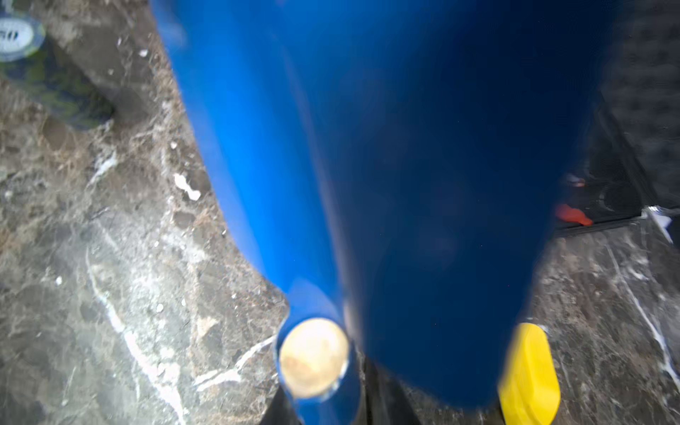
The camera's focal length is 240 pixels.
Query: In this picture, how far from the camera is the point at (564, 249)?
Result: Looks like 0.291 metres.
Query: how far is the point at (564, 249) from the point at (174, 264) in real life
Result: They're about 0.422 metres apart.
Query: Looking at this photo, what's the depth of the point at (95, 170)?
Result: 0.203 metres, roughly.
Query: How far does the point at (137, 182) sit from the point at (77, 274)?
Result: Roughly 0.077 metres.
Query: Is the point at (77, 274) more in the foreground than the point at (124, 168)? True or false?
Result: true
